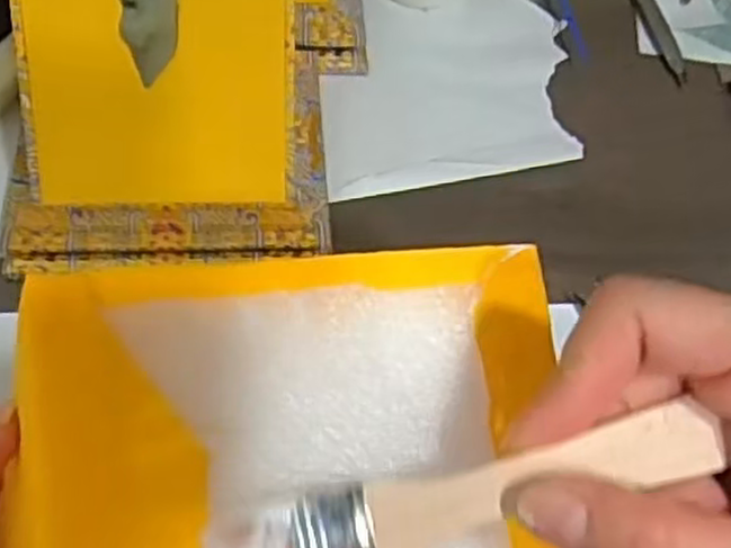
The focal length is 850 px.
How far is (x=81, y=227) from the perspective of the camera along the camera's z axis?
491mm

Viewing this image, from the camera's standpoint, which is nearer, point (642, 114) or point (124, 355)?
point (124, 355)

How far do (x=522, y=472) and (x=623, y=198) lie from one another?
0.423 meters

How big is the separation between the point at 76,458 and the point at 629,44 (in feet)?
1.951

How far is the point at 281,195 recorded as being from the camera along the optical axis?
50.2 centimetres

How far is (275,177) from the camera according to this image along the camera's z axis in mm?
498

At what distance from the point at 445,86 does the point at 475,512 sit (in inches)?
18.62

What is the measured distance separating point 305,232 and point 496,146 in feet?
0.558

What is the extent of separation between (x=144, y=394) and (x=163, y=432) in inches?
0.40

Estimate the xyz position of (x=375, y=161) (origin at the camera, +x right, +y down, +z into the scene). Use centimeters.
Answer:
(0.6, -7.8, 58.6)

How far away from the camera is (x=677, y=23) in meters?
0.689

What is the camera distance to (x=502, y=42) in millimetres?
663

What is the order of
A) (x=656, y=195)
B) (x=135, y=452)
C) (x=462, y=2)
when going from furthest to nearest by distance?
(x=462, y=2)
(x=656, y=195)
(x=135, y=452)

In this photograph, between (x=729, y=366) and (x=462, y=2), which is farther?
(x=462, y=2)

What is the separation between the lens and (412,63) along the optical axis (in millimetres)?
643

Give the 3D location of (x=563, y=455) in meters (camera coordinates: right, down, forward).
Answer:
(0.046, 0.042, 0.205)

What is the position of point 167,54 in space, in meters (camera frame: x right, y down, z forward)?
(-0.110, -0.122, 0.463)

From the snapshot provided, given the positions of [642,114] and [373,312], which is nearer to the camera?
[373,312]

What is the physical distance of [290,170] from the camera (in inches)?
19.70

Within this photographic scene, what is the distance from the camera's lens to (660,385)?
8.47 inches

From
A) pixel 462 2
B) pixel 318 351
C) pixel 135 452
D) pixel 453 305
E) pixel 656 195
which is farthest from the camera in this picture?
pixel 462 2

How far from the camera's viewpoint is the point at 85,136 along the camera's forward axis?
1.561 feet

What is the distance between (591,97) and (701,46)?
10.9cm
